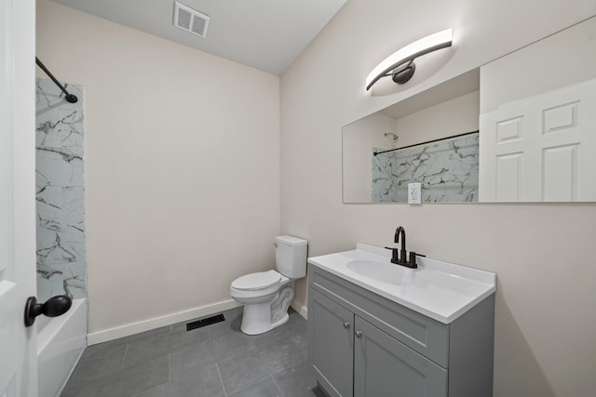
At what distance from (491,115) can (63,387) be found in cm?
284

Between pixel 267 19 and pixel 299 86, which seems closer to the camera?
pixel 267 19

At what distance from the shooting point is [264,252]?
252cm

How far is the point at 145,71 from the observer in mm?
1950

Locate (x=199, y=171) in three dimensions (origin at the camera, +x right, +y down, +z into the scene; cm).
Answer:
(-99, -27, 217)

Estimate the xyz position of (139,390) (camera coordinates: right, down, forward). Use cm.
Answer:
(-98, 119, 133)

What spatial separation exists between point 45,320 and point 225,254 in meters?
1.30

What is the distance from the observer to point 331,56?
1.83 meters

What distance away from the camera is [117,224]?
1851mm

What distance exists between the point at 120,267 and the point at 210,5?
2275 mm

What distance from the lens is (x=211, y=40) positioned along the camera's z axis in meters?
2.02

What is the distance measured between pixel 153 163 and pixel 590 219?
2675mm

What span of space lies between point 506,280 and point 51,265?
2893mm

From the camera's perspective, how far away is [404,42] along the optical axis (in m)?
1.29

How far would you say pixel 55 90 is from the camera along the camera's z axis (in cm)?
165

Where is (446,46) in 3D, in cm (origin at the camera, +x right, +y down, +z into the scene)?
(74, -76, 108)

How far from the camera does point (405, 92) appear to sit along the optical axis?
129cm

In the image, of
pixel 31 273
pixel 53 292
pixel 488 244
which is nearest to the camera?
pixel 31 273

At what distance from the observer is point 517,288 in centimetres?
90

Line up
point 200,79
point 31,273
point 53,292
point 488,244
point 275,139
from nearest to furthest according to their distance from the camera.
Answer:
point 31,273 < point 488,244 < point 53,292 < point 200,79 < point 275,139

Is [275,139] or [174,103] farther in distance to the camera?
[275,139]

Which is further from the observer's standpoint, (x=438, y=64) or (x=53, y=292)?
(x=53, y=292)

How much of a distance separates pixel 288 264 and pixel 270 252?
49cm
